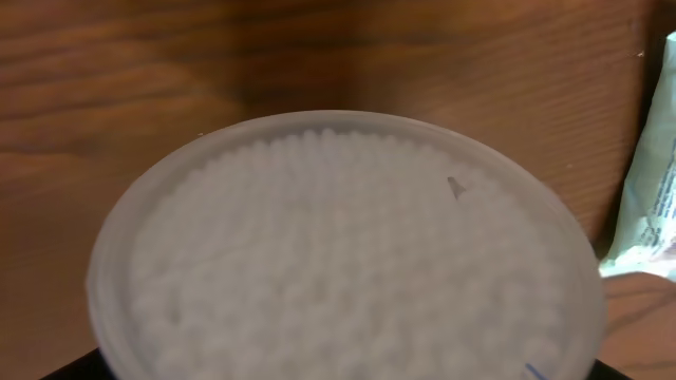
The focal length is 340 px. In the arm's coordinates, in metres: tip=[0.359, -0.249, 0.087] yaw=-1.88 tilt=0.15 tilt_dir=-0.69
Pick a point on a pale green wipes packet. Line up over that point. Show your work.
Pale green wipes packet: pixel (641, 253)
Spot straight below the gripper: (329, 200)
Offset right in the picture ≈ 0.159 m
Offset up in the picture ≈ -0.022 m
Picture right, in the arm's axes = (cos(yaw), sin(yaw)) = (cos(-1.88), sin(-1.88)) = (-0.304, -0.953)
Picture up, in the arm's axes = (-sin(yaw), cos(yaw)) = (0.953, -0.304)
Move = offset right · picture right + offset up · picture up = 0.159 · (-0.304, -0.953) + (-0.022) · (0.953, -0.304) = (-0.069, -0.145) m
Goal = tip + move = (0.359, -0.249) + (-0.069, -0.145) = (0.290, -0.394) m
Length of the move = √((-0.069)² + (-0.145)²) = 0.161 m
Already lined up (within 0.02 m)? 0.161 ≥ 0.02, so no
